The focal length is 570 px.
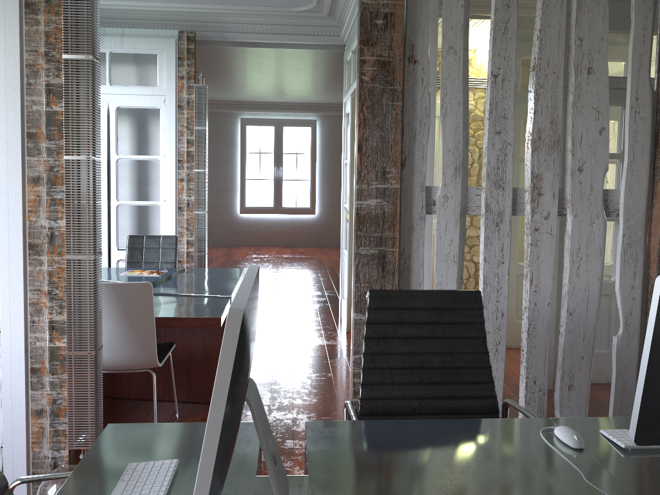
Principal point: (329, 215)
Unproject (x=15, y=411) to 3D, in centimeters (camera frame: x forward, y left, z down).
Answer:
(235, 130, 81)

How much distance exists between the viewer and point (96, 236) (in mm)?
2356

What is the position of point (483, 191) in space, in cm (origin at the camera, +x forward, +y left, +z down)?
(238, -64, -10)

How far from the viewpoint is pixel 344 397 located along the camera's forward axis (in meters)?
3.72

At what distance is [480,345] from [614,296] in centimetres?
248

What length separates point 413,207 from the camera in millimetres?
2354

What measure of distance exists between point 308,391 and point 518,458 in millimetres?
2549

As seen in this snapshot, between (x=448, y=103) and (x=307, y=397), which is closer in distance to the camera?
(x=448, y=103)

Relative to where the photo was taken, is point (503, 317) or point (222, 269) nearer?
point (503, 317)

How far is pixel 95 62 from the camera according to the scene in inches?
90.4

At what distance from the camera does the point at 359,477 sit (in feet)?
4.29

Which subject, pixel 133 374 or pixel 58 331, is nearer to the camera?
pixel 58 331

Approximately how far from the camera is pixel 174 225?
5418 millimetres

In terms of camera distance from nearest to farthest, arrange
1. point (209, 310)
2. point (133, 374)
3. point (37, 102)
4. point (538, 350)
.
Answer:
point (37, 102) → point (538, 350) → point (209, 310) → point (133, 374)

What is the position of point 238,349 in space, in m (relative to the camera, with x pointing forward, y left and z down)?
(0.86, 0.14, 0.20)

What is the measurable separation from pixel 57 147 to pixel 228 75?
22.4 ft

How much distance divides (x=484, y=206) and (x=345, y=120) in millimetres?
3392

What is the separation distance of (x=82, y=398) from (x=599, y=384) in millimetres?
3413

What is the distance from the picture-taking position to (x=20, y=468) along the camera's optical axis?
2.37m

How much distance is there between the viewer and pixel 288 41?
5692 mm

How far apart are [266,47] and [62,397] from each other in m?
4.42

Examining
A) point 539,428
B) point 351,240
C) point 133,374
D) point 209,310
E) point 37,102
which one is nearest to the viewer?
point 539,428

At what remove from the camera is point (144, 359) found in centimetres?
281
